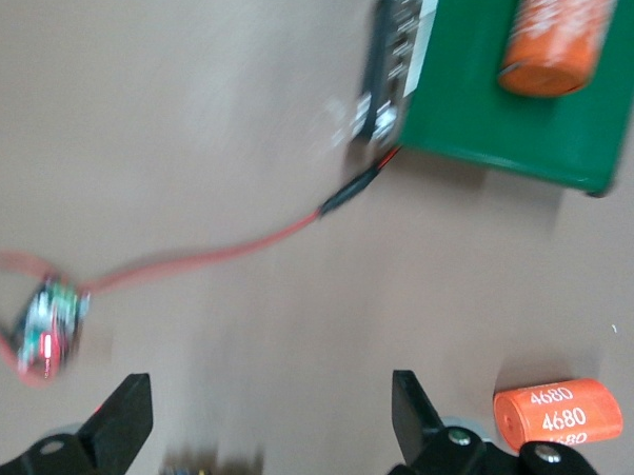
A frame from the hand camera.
Prompt: What does the arm have to do, in the gripper's frame, to bring its fingertips to the orange cylinder at 567,5?
Response: 165 mm to the right, 184 mm up, 88 mm forward

